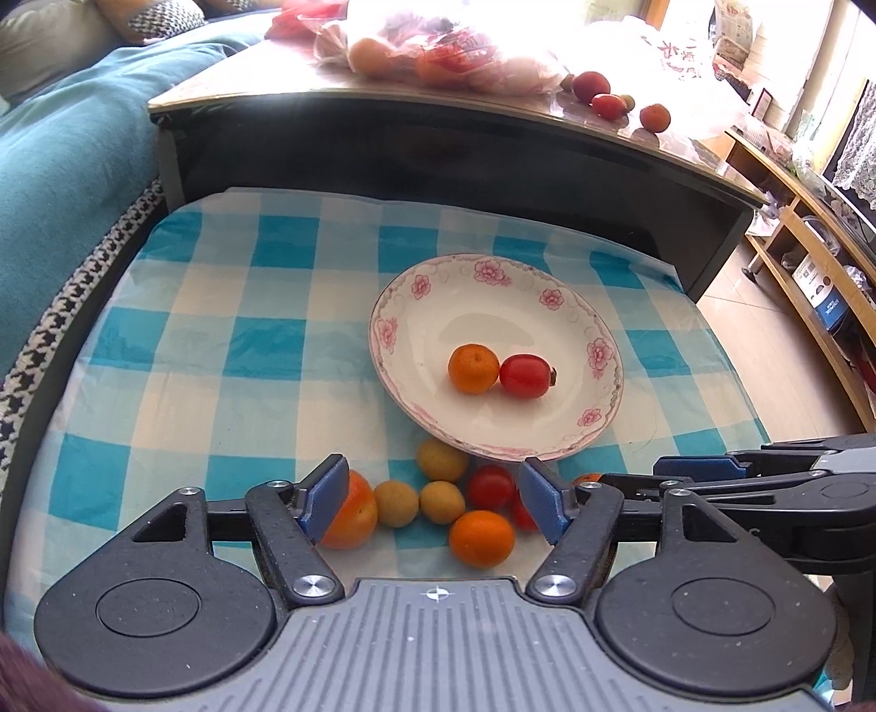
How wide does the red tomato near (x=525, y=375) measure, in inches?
1.4 inches.
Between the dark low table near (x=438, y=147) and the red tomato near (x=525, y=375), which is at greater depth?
The dark low table.
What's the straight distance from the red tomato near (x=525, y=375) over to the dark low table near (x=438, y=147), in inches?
8.1 inches.
